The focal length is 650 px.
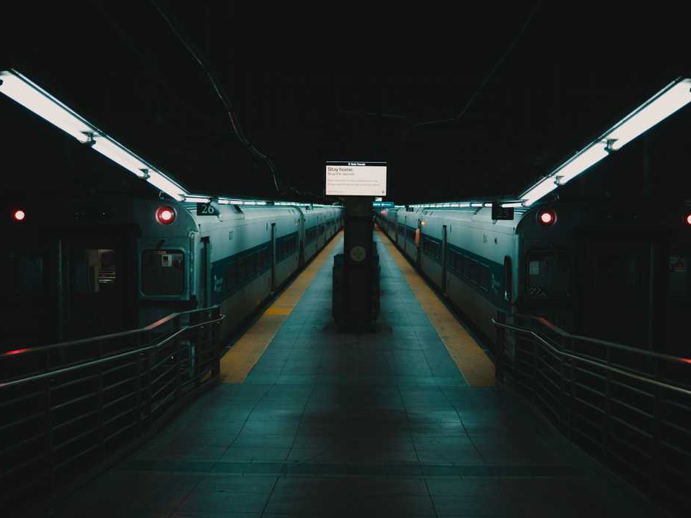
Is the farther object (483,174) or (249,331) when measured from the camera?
(483,174)

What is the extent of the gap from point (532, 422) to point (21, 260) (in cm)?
726

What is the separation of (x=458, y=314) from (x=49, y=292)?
397 inches

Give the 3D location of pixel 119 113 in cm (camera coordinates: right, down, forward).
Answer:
(-515, -332, 1484)

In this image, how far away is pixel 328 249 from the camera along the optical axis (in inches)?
1579

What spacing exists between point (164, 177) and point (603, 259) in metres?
6.53

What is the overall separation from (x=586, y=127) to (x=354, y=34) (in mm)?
4338

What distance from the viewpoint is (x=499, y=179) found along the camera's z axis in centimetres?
3127

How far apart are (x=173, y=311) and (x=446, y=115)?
327 inches

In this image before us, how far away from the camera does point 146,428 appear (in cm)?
677

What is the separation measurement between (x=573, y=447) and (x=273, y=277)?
1392cm

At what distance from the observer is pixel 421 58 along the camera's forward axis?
10925mm

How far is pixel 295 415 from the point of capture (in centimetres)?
730

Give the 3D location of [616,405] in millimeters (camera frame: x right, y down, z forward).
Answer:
(3808, 2055, 9016)

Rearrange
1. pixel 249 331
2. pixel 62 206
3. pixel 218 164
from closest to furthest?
pixel 62 206 < pixel 249 331 < pixel 218 164

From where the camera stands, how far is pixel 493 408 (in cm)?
769

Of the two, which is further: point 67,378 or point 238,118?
point 238,118

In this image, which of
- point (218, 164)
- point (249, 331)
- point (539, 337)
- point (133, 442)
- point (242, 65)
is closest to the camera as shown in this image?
point (133, 442)

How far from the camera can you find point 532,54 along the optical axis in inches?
418

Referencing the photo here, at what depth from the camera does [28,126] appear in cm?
1519

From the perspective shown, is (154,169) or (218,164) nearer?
(154,169)

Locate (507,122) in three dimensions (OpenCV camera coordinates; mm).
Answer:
(3719, -3132, 14752)

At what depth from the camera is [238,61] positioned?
11.1 m
